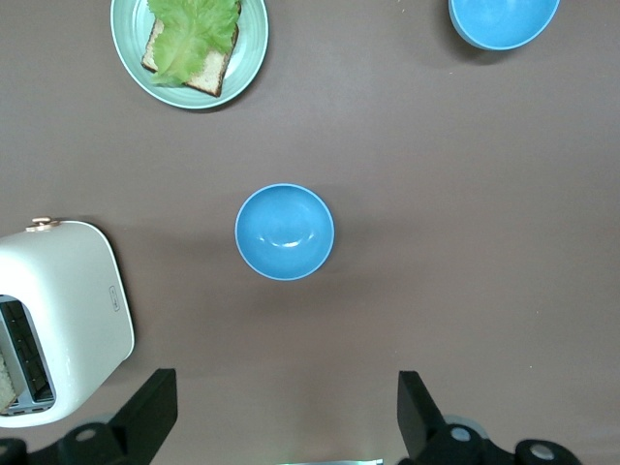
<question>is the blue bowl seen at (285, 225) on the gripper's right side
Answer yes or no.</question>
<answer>no</answer>
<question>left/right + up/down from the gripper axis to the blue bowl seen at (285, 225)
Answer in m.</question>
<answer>You'd move 0.031 m to the left and 0.045 m up.</answer>
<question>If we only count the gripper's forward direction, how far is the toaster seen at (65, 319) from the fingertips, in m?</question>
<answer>0.263 m from the fingertips.</answer>
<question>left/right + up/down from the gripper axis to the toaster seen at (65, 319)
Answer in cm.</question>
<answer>To center the toaster seen at (65, 319) on the tool axis, the gripper moves 27.7 cm to the left and 5.7 cm down.</answer>
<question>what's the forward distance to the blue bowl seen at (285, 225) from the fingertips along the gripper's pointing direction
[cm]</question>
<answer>Roughly 38.9 cm ahead of the tips.</answer>
